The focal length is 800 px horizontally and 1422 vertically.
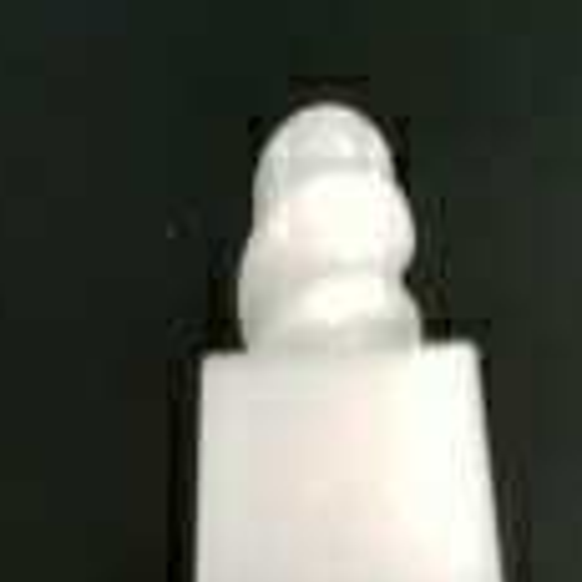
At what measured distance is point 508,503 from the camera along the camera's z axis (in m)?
0.116

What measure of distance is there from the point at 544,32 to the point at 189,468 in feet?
0.262

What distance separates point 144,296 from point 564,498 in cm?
6.7

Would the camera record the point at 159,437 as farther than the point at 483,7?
No

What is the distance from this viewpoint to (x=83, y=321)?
12.6 centimetres

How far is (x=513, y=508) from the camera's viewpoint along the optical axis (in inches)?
4.55

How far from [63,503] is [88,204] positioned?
31 millimetres

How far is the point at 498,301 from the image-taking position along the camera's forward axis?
12.8 centimetres

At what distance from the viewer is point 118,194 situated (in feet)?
0.442

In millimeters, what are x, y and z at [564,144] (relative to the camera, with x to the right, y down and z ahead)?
(47, -14, 139)

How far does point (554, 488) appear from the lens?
117 mm

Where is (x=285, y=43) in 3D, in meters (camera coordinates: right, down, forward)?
(-0.001, -0.025, 0.147)

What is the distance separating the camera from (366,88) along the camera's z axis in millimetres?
143

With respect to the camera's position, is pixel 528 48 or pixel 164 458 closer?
pixel 164 458

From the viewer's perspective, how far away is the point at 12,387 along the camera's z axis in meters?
0.122

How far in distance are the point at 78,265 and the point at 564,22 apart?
9.0 cm

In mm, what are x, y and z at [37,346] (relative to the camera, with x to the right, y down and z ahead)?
(-39, 5, 125)

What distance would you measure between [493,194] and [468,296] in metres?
0.013

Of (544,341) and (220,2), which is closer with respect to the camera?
(544,341)

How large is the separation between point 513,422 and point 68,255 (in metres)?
0.072

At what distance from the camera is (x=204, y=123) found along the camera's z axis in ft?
0.460
